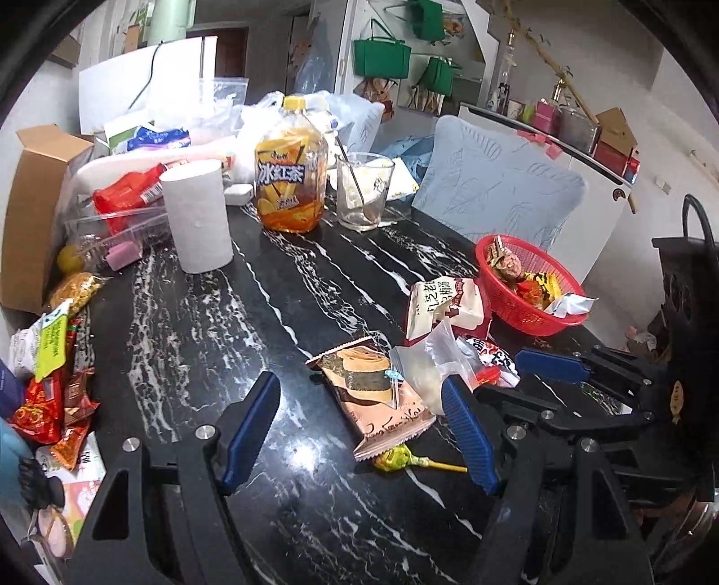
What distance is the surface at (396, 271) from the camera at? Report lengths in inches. 14.2 inches or so.
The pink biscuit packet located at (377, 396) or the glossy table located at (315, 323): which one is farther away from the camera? The glossy table is further away.
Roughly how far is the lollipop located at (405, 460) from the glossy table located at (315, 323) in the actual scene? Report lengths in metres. Straight line: 0.160 metres.
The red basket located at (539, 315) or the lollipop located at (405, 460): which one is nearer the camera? The closer one is the lollipop.
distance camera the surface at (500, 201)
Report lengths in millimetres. The surface at (500, 201) sits about 597 millimetres away.
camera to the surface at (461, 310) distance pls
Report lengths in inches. Estimated at 10.1 inches.
